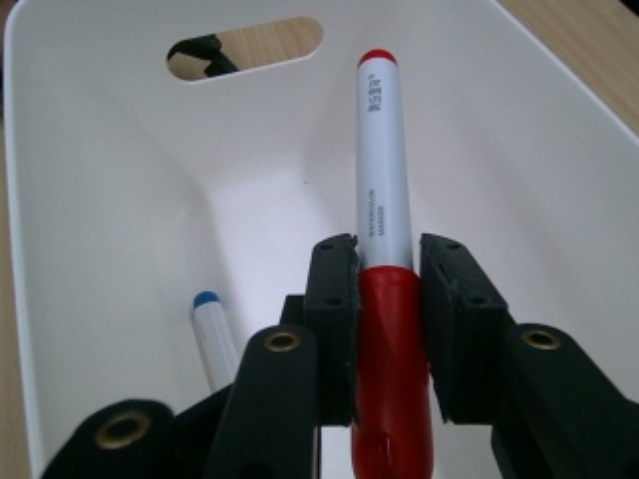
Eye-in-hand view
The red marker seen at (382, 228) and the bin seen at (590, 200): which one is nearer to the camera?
The red marker
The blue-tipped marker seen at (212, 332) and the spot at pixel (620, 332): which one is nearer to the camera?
The spot at pixel (620, 332)
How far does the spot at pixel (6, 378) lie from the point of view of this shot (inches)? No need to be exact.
9in
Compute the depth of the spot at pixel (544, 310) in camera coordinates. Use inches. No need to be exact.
8in
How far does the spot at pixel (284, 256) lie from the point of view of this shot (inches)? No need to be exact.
11in
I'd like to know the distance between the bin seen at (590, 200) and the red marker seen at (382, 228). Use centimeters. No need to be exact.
10cm
